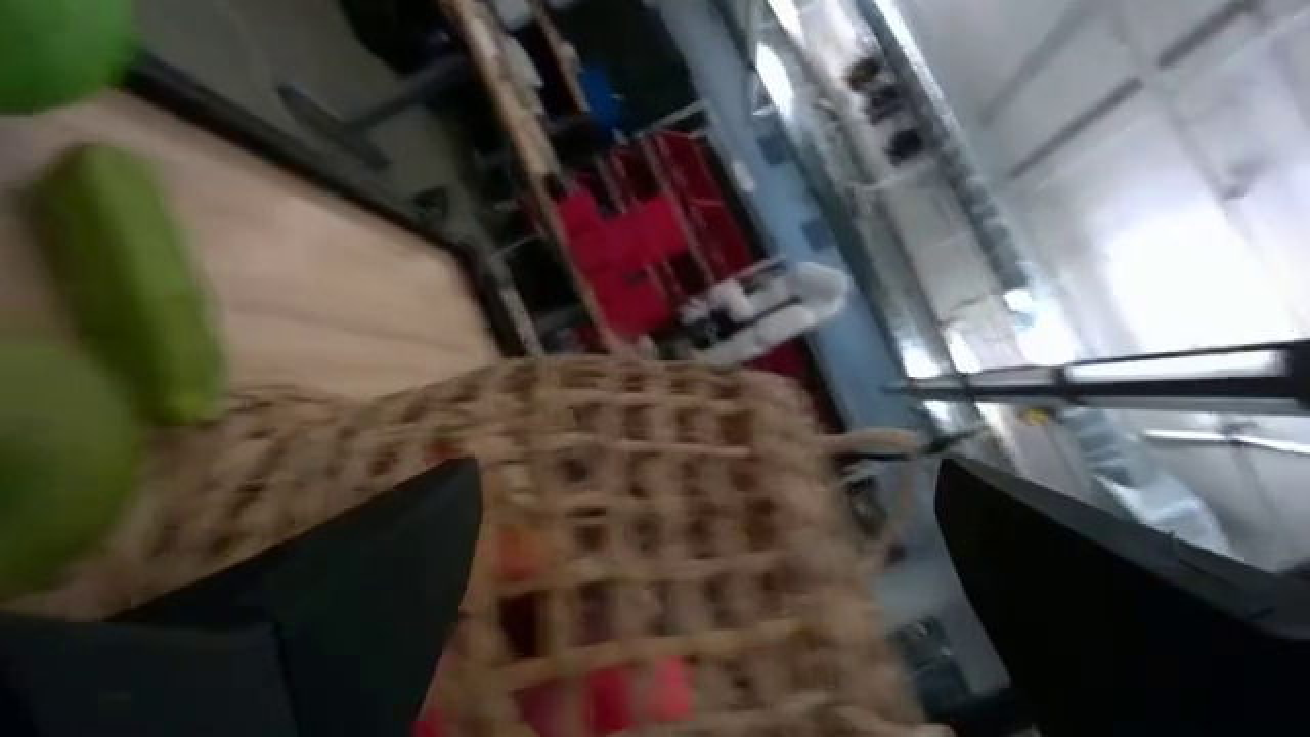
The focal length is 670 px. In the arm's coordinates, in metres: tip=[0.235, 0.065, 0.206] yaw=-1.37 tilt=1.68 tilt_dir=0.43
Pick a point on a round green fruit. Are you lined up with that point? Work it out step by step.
Round green fruit: pixel (70, 430)
Spot straight below the gripper: below the picture
Gap right in the picture: about -0.067 m
Gap up in the picture: about 0.057 m
Picture right, in the arm's axes = (cos(yaw), sin(yaw)) = (cos(-1.37), sin(-1.37)) = (0.199, -0.980)
Picture up, in the arm's axes = (-sin(yaw), cos(yaw)) = (0.980, 0.199)
Move = gap right * picture right + gap up * picture up = -0.067 * (0.199, -0.980) + 0.057 * (0.980, 0.199) = (0.043, 0.077) m
New position = tip + move = (0.235, 0.065) + (0.043, 0.077) = (0.278, 0.142) m
Distance to move = sqrt(0.043^2 + 0.077^2) = 0.088 m
Lined up (within 0.02 m)? 0.088 >= 0.02, so no
